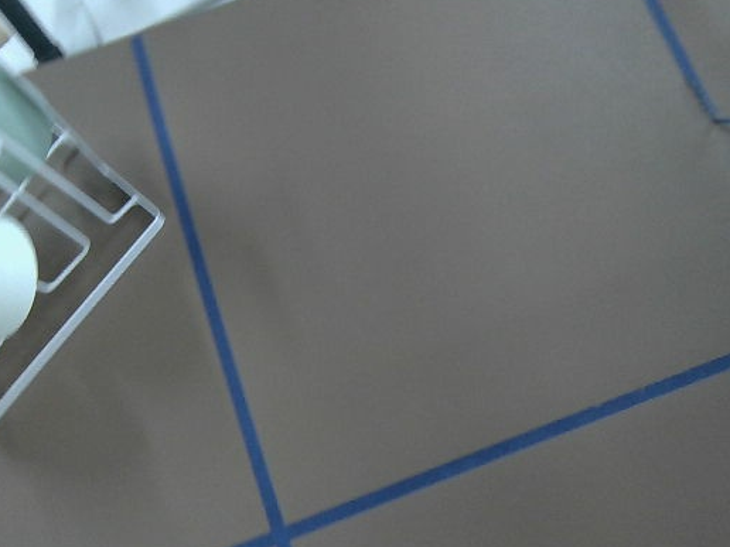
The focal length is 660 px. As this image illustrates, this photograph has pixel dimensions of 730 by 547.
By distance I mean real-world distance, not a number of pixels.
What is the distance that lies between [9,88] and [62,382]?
0.20 metres

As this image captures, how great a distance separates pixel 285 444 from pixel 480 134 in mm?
269

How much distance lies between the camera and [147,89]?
515 mm

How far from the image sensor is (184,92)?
51.4cm

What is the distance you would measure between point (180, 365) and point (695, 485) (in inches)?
14.12

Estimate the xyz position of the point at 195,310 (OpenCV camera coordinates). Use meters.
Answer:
(-0.122, 0.027, 0.471)

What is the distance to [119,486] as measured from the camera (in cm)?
44.1

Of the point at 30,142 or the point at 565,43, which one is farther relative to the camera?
the point at 565,43

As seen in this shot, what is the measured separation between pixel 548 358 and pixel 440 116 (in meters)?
0.20

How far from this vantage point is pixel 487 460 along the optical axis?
1.456 ft

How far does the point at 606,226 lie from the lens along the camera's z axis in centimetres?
48.4

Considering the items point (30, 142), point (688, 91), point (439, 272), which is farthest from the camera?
point (688, 91)

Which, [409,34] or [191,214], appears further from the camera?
[409,34]

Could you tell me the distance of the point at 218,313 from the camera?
47.0cm

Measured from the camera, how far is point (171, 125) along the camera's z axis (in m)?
0.51

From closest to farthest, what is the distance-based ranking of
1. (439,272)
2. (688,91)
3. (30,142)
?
1. (30,142)
2. (439,272)
3. (688,91)

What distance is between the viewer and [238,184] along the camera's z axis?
1.622 feet

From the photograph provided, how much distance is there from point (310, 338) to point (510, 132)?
21.6 centimetres

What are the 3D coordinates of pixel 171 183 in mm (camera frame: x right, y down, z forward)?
(-146, -68, 495)

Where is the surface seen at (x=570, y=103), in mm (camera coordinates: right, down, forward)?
(157, -129, 509)

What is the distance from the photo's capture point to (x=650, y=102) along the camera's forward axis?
51.0cm

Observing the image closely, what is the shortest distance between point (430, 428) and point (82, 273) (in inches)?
10.81
